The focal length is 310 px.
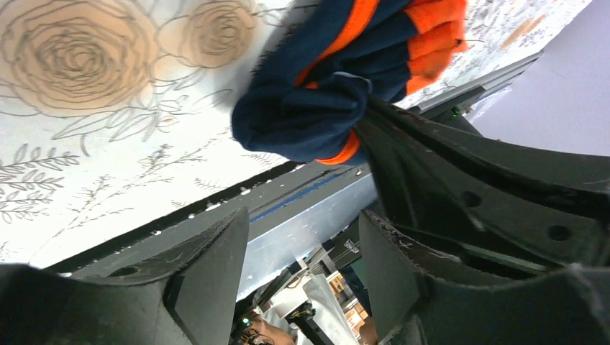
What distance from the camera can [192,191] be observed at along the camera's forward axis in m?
0.180

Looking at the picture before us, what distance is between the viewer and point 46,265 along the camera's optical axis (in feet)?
0.491

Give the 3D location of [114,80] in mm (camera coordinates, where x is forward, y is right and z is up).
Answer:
(95, -60, 30)

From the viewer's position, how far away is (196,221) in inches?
8.46

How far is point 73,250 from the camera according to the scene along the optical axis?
15.3 cm

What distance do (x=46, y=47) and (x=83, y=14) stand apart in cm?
1.3

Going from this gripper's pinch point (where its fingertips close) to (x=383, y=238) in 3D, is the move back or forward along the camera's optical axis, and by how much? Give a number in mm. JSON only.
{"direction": "back", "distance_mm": 47}

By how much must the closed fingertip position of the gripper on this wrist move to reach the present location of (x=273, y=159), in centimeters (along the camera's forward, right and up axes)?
(6.4, -2.0, 3.0)

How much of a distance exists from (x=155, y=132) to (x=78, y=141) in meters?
0.026

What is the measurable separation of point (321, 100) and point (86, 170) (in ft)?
0.318

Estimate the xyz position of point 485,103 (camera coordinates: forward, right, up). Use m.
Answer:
(0.607, 0.353, 0.142)

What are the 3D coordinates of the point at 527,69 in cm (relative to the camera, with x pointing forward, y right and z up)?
(56.9, 41.2, 19.8)

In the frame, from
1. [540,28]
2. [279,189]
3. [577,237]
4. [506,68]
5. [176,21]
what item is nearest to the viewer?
[176,21]

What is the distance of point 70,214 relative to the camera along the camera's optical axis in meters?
0.131

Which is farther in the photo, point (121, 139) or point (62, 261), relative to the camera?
point (62, 261)

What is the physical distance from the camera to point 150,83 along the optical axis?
0.104 metres

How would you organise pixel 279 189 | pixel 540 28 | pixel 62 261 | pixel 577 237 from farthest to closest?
pixel 540 28 > pixel 279 189 > pixel 62 261 > pixel 577 237

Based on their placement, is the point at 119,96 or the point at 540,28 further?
the point at 540,28

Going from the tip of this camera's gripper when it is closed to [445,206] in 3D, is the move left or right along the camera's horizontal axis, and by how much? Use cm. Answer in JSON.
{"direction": "right", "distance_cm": 7.0}

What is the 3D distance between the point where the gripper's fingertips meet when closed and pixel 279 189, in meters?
0.121

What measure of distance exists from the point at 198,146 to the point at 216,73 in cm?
4.3

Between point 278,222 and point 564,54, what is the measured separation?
566 mm

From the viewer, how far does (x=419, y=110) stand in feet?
1.109

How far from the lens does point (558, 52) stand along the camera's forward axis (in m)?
0.525

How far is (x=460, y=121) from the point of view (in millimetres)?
381

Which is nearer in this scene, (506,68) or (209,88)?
(209,88)

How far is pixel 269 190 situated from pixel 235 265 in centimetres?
13.7
